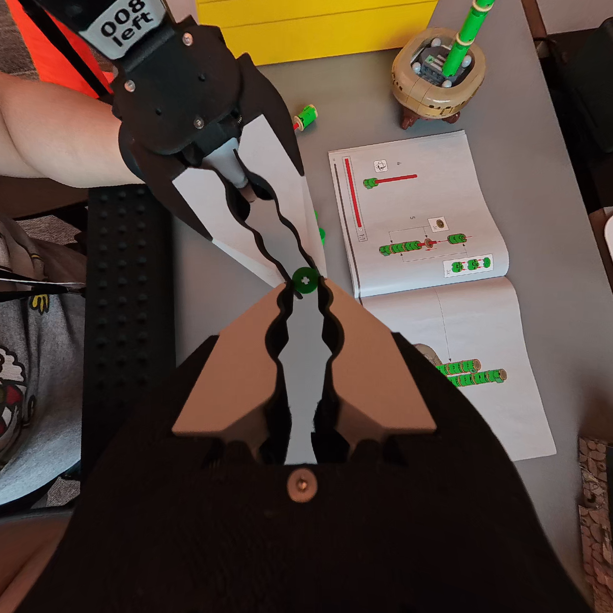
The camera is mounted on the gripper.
Seen from the camera, the point at [588, 441] lies at a depth of 10.2 inches.
The depth of the point at [450, 113] is 11.5 inches.
The instruction booklet at pixel [427, 212] has a depth from the camera of 12.3 inches.
The point at [35, 485] and the instruction booklet at pixel [427, 212] are 23.7 inches apart.
